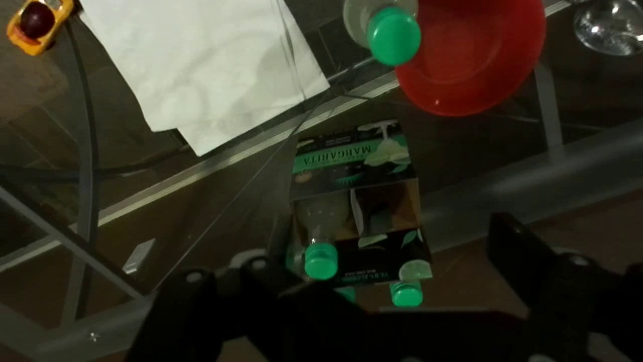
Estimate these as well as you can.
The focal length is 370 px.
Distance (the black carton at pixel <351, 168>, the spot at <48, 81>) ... 46 in
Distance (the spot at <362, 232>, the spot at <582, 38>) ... 10 in
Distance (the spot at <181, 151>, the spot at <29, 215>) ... 29 in
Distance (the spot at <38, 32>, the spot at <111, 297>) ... 21 in
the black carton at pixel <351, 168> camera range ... 13 in
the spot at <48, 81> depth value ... 43 in
